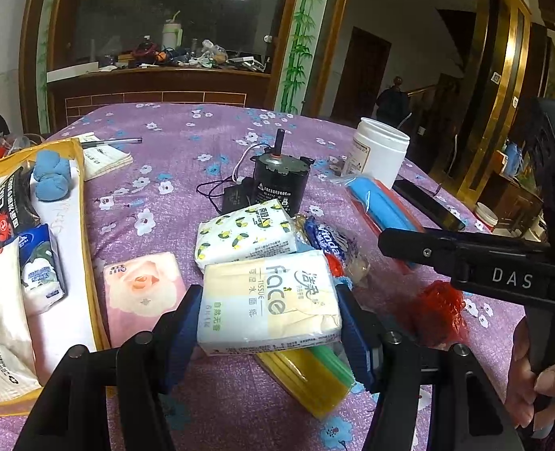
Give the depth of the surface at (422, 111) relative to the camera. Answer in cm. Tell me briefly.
That's 274.2 centimetres.
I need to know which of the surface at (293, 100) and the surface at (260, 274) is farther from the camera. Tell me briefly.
The surface at (293, 100) is the more distant one.
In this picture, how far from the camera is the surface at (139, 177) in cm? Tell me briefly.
I'd say 27.4 centimetres.
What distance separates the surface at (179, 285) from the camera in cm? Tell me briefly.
It's about 14.5 centimetres away.
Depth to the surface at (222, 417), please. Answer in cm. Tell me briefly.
Depth: 10.5 centimetres.
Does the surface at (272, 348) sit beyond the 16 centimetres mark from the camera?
No
